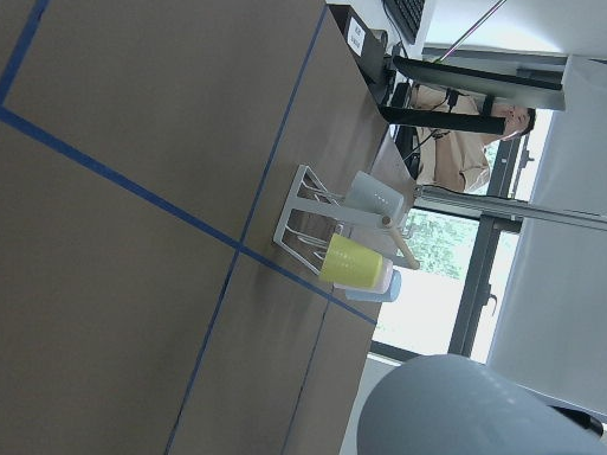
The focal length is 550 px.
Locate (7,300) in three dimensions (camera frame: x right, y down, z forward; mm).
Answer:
(-238, 59, 455)

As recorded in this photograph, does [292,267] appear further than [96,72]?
Yes

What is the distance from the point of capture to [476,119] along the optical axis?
4.106 ft

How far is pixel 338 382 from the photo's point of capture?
1268 millimetres

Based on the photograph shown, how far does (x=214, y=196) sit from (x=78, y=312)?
0.726 ft

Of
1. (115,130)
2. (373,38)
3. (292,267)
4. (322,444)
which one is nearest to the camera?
(115,130)

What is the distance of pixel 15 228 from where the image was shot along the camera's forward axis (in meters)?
0.45

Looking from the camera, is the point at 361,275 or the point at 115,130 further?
the point at 361,275

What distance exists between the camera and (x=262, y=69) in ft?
2.36

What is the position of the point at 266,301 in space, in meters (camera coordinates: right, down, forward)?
(-0.057, 0.115, 0.864)

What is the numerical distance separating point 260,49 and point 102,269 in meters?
0.35

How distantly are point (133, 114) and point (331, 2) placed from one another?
67.2cm

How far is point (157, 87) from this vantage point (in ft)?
1.82

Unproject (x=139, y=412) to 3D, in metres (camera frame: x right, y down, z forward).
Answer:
(-0.187, 0.211, 0.637)

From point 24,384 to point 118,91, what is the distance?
27.1 cm

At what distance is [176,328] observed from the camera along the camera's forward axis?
2.191ft

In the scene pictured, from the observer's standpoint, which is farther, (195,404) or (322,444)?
(322,444)

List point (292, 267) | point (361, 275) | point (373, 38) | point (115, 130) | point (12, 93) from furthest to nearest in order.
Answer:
point (373, 38)
point (292, 267)
point (361, 275)
point (115, 130)
point (12, 93)

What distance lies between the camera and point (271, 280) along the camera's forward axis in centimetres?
86.1

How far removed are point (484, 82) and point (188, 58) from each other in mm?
660

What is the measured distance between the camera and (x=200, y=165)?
64.2cm

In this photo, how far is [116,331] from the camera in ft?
1.88

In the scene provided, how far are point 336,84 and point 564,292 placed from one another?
1.99 m
